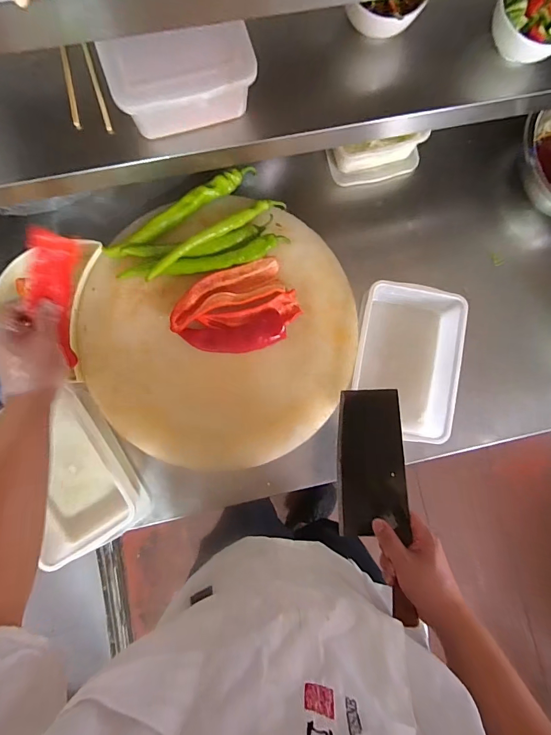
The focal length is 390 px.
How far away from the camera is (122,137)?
57.0 cm

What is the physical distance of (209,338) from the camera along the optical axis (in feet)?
2.178

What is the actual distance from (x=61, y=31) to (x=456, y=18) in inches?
21.39

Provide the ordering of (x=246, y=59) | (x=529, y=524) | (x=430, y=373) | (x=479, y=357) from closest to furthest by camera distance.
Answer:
(x=246, y=59) < (x=430, y=373) < (x=479, y=357) < (x=529, y=524)

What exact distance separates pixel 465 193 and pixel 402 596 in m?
0.804

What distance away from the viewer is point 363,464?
58.3cm

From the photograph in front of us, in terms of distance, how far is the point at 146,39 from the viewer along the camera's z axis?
446 millimetres

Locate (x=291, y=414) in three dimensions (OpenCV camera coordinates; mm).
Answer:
(28, 80, 655)

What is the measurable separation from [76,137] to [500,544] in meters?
1.932

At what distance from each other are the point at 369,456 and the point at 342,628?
0.854ft

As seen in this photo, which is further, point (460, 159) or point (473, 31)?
point (460, 159)

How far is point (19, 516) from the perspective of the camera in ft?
1.393

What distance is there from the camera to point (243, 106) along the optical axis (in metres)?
0.507

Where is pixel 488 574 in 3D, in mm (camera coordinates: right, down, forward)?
(877, 851, 1590)

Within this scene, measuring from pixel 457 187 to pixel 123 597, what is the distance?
1.693 meters

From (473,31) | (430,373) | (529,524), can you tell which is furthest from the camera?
(529,524)

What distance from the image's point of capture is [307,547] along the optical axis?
628mm

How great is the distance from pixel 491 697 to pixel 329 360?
465 mm

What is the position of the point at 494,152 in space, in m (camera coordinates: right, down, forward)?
(0.450, -0.443, 0.795)

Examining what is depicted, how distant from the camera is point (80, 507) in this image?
0.692 metres

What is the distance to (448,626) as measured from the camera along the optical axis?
18.07 inches

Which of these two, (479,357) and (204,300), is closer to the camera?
(204,300)

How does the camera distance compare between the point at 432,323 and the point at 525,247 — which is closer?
the point at 432,323
